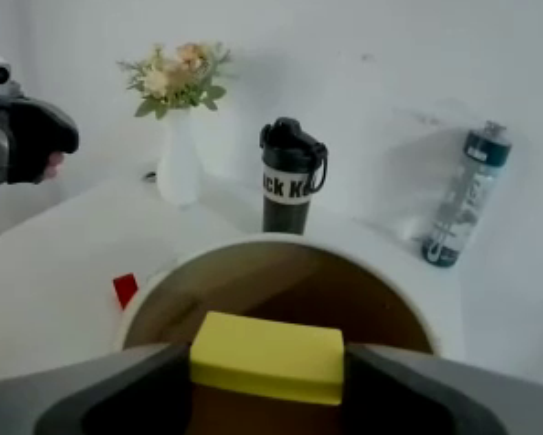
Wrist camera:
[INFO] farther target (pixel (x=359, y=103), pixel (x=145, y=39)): pixel (x=145, y=39)
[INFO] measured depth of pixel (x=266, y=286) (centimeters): 22.4
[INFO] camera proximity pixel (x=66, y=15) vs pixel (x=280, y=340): pixel (x=280, y=340)
